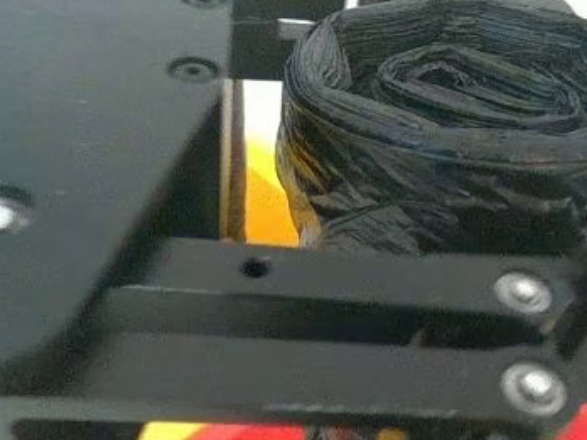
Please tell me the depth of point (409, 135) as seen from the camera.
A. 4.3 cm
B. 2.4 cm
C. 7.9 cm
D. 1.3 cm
C. 7.9 cm
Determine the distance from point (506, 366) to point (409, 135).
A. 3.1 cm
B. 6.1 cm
A. 3.1 cm
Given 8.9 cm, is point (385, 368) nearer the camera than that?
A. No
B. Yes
B. Yes
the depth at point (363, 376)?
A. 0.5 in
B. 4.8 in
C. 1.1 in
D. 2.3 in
D. 2.3 in
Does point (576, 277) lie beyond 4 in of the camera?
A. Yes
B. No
B. No
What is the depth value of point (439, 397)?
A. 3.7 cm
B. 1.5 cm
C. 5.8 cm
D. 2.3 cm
C. 5.8 cm
